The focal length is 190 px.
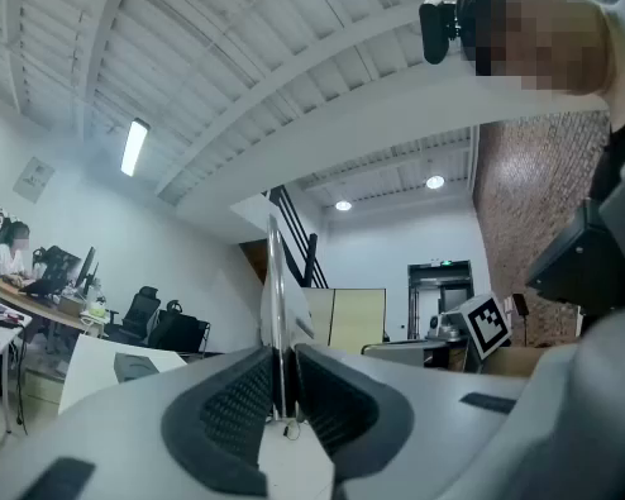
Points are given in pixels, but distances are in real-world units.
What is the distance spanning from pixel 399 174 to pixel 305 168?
5.979m

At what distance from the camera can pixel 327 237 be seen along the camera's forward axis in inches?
336.69

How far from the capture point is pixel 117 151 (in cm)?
204.5

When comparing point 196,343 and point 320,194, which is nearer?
point 196,343

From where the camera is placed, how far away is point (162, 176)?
273.8 centimetres

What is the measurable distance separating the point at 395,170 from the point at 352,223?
9.145 feet

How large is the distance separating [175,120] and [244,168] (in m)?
1.133

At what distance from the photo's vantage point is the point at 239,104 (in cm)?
150.0

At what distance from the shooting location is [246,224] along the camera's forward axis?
3.340 metres

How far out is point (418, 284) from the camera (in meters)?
6.533

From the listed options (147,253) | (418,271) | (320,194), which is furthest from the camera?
(320,194)

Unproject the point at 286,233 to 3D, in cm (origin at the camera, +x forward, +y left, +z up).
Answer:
(439.2, 59.8, 38.4)

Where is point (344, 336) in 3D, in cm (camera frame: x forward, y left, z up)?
(330.7, -60.1, -154.5)

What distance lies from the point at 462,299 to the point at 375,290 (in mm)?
4719

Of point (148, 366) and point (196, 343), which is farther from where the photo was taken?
point (196, 343)

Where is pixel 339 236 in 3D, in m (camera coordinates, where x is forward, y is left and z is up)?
(8.298, -1.182, 0.600)

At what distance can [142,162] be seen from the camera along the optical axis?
2372 mm

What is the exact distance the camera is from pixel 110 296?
7.069ft

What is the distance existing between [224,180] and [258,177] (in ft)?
2.133

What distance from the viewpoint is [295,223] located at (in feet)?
15.422

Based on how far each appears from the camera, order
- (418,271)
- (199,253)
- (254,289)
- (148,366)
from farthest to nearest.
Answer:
1. (418,271)
2. (254,289)
3. (199,253)
4. (148,366)

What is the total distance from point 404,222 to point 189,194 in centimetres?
722.4

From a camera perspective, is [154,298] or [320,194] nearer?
[154,298]
